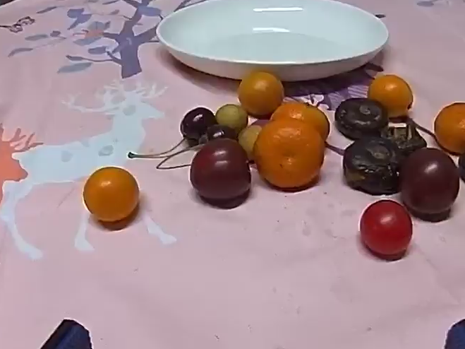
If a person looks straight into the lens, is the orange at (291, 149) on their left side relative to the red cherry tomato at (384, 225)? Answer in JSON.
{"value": "no"}

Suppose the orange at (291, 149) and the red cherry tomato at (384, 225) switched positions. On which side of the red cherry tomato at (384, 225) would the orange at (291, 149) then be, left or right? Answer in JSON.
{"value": "right"}

